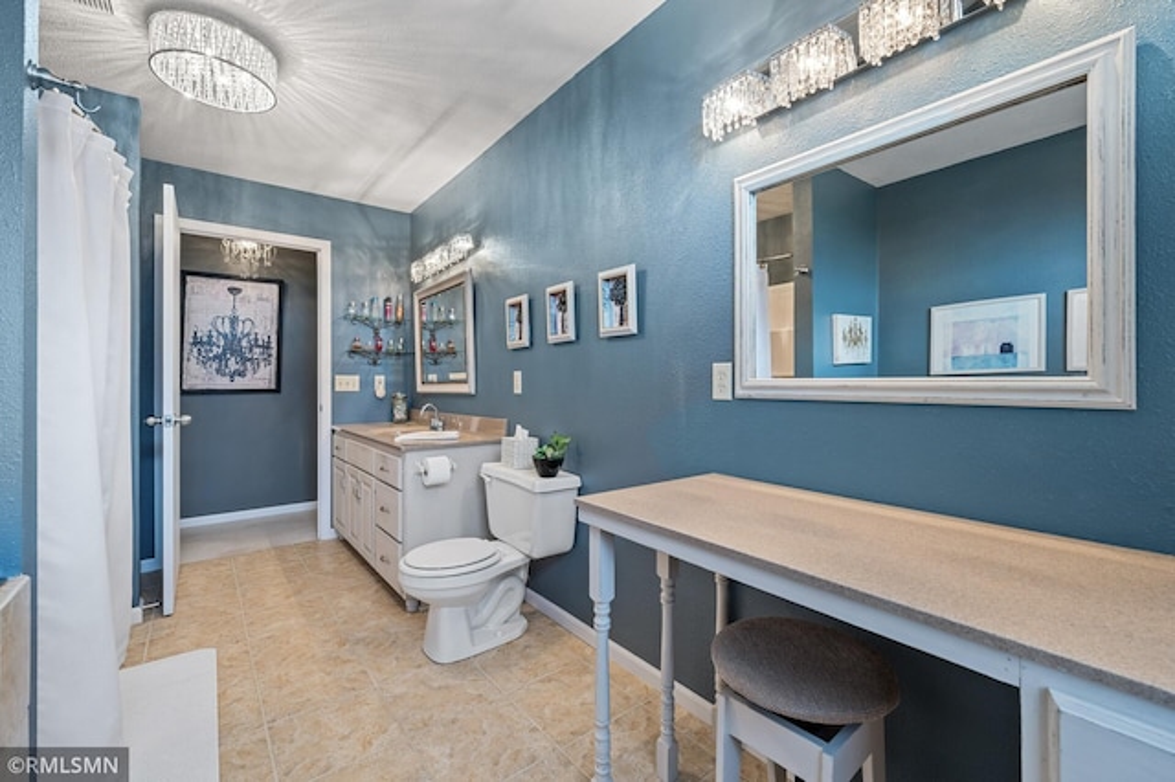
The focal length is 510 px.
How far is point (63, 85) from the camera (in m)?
1.016
